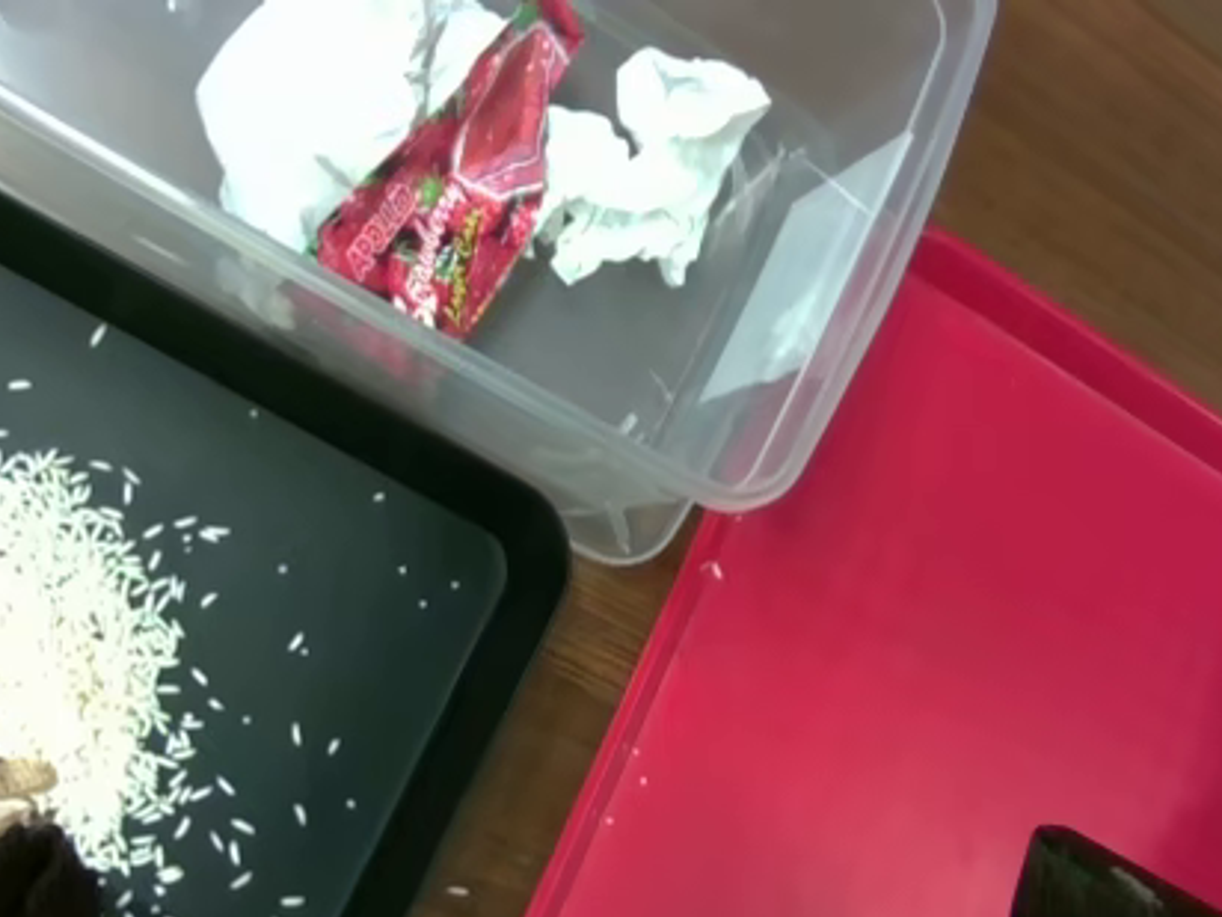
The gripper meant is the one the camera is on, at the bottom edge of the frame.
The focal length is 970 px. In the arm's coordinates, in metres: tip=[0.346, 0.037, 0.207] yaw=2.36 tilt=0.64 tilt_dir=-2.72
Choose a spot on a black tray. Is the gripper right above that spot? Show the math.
Black tray: pixel (351, 654)
Going straight down, the gripper lands at: (376, 730)
Error right in the picture ≈ -0.008 m
Error up in the picture ≈ 0.023 m
Picture right, in the arm's axes = (cos(yaw), sin(yaw)) = (cos(2.36), sin(2.36)) = (-0.710, 0.704)
Picture up, in the arm's axes = (-sin(yaw), cos(yaw)) = (-0.704, -0.710)
Move = error right * picture right + error up * picture up = -0.008 * (-0.710, 0.704) + 0.023 * (-0.704, -0.710) = (-0.011, -0.022) m
Target = tip + move = (0.346, 0.037) + (-0.011, -0.022) = (0.335, 0.015) m
Distance to move = sqrt((-0.011)^2 + (-0.022)^2) = 0.025 m
Lined up (within 0.02 m)? 0.025 >= 0.02, so no
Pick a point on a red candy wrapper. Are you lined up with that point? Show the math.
Red candy wrapper: pixel (470, 191)
Going straight down, the gripper lands at: (376, 730)
Error right in the picture ≈ 0.020 m
Error up in the picture ≈ 0.168 m
Picture right, in the arm's axes = (cos(yaw), sin(yaw)) = (cos(2.36), sin(2.36)) = (-0.710, 0.704)
Picture up, in the arm's axes = (-sin(yaw), cos(yaw)) = (-0.704, -0.710)
Move = error right * picture right + error up * picture up = 0.020 * (-0.710, 0.704) + 0.168 * (-0.704, -0.710) = (-0.132, -0.105) m
Target = tip + move = (0.346, 0.037) + (-0.132, -0.105) = (0.214, -0.068) m
Distance to move = sqrt((-0.132)^2 + (-0.105)^2) = 0.169 m
Lined up (within 0.02 m)? 0.169 >= 0.02, so no
